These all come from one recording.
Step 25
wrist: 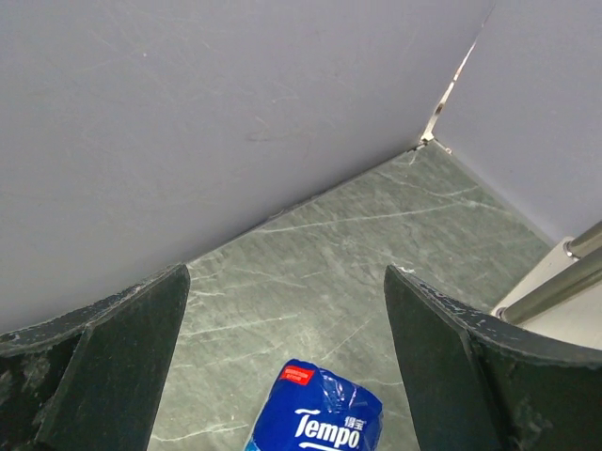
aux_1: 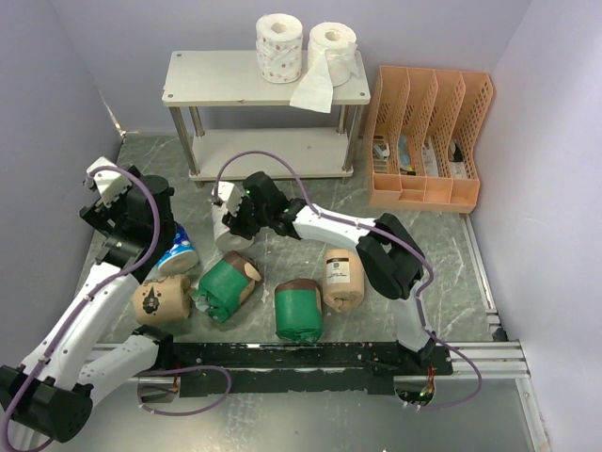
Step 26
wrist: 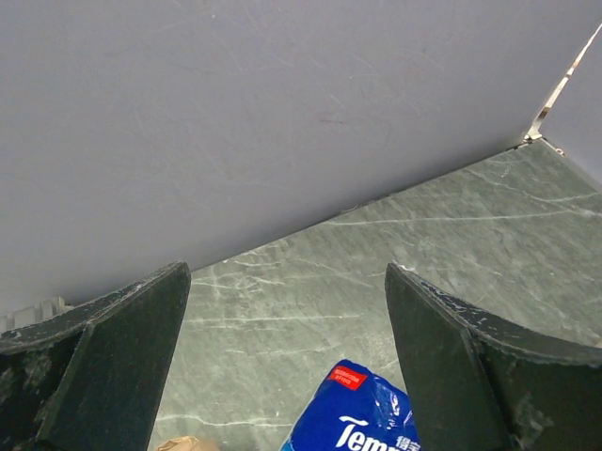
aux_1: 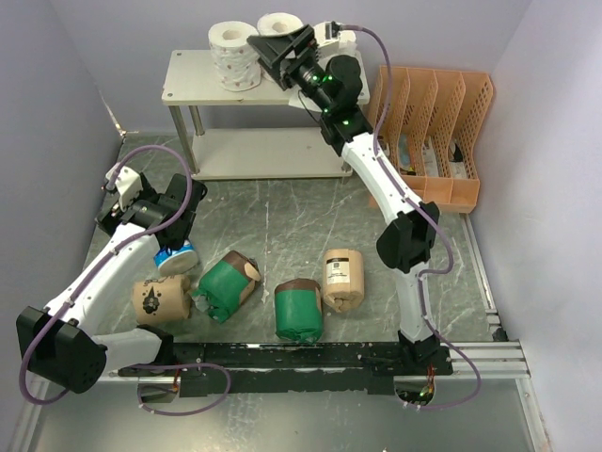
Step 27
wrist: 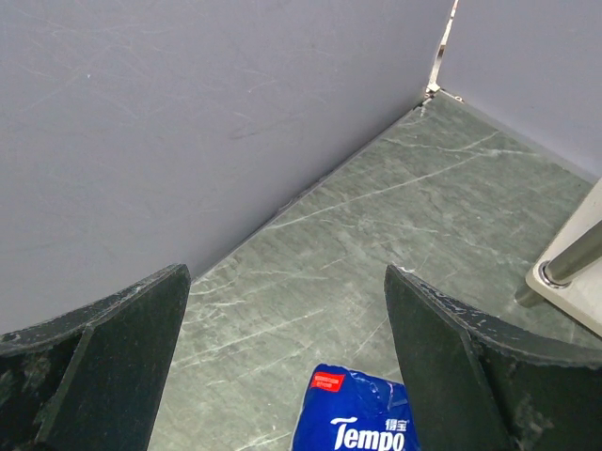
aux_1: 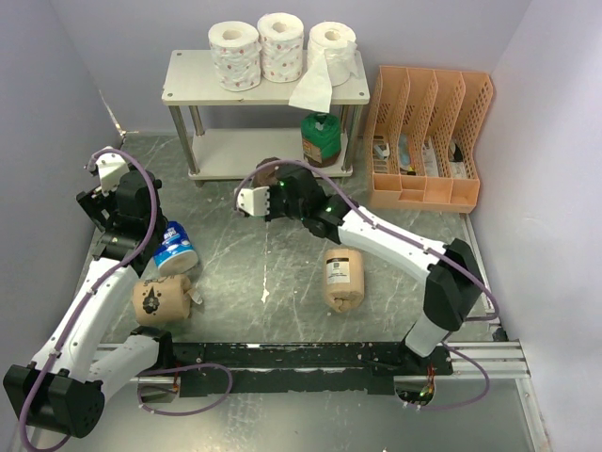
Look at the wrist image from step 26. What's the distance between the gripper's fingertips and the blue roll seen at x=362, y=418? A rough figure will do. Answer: 16cm.
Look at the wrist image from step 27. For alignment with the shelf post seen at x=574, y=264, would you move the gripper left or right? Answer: Right.
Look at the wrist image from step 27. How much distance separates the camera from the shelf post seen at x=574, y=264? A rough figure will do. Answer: 33cm.
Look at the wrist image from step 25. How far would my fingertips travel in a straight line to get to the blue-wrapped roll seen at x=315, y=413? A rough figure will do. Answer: 20cm.
